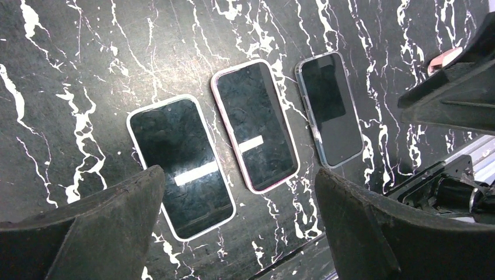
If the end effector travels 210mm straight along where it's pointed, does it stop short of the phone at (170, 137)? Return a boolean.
false

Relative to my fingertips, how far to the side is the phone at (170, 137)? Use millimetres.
72mm left

